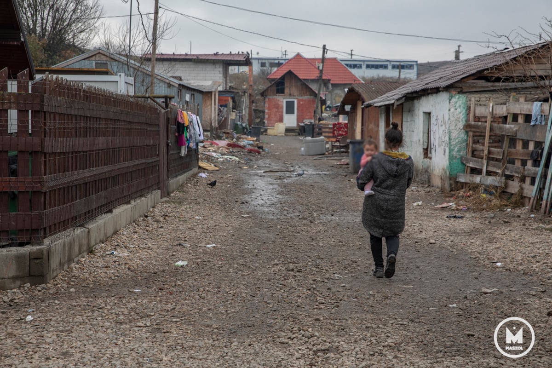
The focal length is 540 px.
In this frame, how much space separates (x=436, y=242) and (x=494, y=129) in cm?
435

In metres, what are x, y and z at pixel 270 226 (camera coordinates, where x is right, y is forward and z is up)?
(-0.09, 9.39, -0.74)

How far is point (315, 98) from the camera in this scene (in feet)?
165

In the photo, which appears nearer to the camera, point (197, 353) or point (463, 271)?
point (197, 353)

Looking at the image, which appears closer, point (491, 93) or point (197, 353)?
point (197, 353)

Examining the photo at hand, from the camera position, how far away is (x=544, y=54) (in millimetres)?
12922

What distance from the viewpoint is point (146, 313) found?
454cm

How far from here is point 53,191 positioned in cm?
541

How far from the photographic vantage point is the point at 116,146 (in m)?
7.71

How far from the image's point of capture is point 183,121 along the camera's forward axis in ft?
42.2

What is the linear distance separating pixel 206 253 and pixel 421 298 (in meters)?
3.10

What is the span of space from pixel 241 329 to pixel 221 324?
8.2 inches

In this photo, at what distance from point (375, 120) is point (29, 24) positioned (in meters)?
19.9

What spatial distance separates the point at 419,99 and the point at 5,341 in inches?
558

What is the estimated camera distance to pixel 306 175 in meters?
18.6

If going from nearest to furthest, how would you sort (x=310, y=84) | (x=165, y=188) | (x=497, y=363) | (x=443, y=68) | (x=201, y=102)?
(x=497, y=363), (x=165, y=188), (x=443, y=68), (x=201, y=102), (x=310, y=84)

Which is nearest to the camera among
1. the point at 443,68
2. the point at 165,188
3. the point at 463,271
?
the point at 463,271

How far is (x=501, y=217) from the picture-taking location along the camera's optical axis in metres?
9.53

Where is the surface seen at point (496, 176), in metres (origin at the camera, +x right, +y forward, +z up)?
(4.58, 11.14, 0.16)

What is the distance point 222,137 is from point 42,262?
28726mm

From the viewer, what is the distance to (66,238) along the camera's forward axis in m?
5.64

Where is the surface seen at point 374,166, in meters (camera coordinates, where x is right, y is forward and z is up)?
(1.03, 5.63, 0.19)

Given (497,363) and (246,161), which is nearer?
(497,363)
